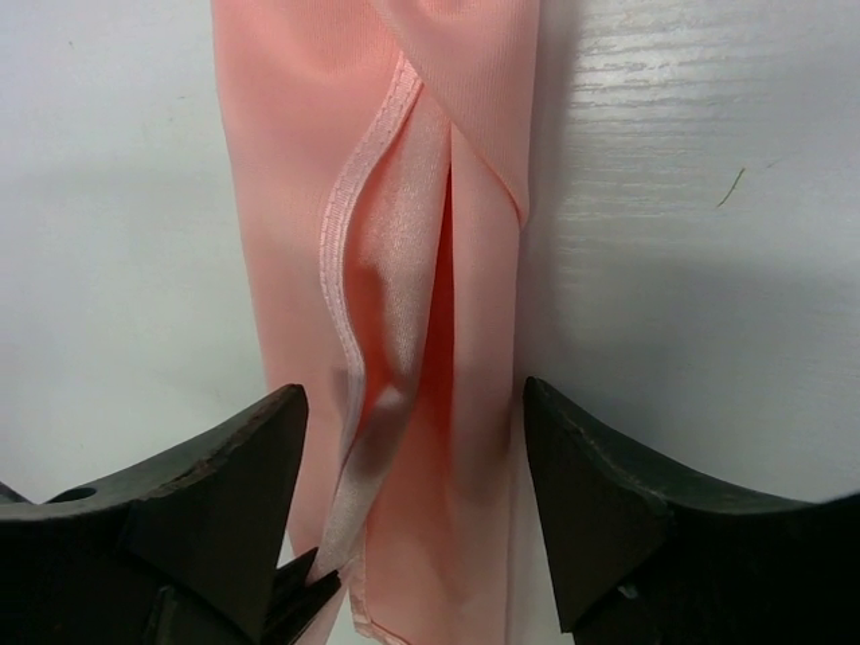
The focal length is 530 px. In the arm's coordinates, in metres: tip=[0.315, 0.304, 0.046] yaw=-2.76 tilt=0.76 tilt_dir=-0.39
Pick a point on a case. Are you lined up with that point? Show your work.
Case: pixel (464, 175)
Where the gripper would land, going straight down: (434, 380)
Offset right in the picture ~ 0.011 m
Offset up in the picture ~ 0.059 m
Picture right, in the arm's axes = (cos(yaw), sin(yaw)) = (cos(-2.76), sin(-2.76)) = (-0.928, -0.372)
Picture up, in the arm's axes = (-sin(yaw), cos(yaw)) = (0.372, -0.928)
Move = offset right * picture right + offset up * picture up = 0.011 * (-0.928, -0.372) + 0.059 * (0.372, -0.928) = (0.012, -0.059) m
Goal = tip + move = (0.315, 0.304) + (0.012, -0.059) = (0.327, 0.245) m
Length of the move = sqrt(0.012**2 + (-0.059)**2) = 0.060 m
Lined up (within 0.02 m)? 0.060 >= 0.02, so no
